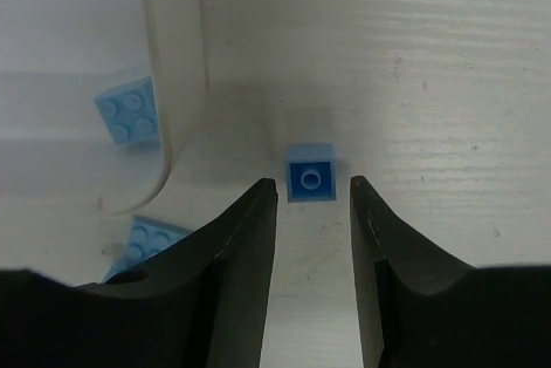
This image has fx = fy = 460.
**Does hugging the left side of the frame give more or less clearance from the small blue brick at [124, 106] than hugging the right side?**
Less

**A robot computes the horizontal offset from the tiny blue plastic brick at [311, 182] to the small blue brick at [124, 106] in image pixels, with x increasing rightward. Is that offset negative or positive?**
Negative

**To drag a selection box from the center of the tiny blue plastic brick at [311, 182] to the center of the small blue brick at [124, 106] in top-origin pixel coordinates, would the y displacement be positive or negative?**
Negative

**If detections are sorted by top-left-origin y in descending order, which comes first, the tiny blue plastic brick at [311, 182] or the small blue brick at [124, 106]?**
The tiny blue plastic brick

